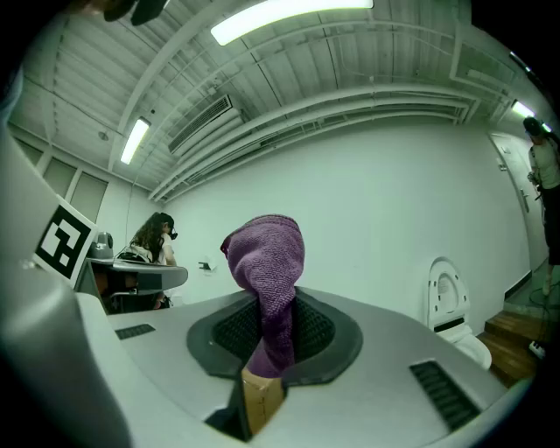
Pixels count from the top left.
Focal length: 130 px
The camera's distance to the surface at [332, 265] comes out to 1.07 m.
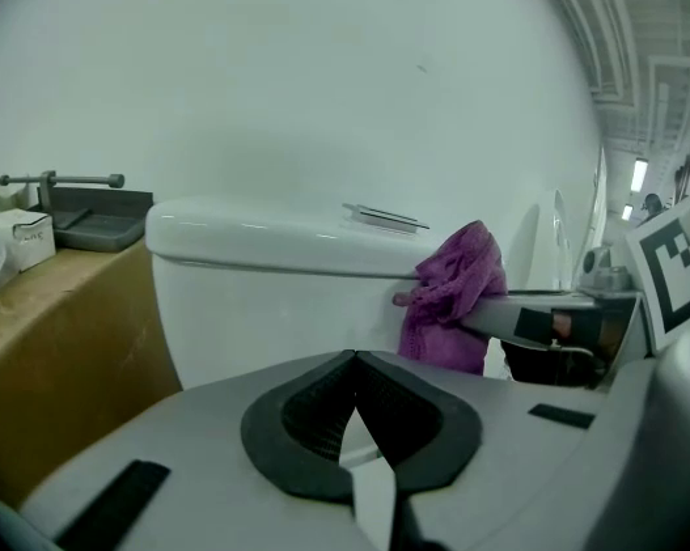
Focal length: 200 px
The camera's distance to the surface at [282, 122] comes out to 0.24 m.
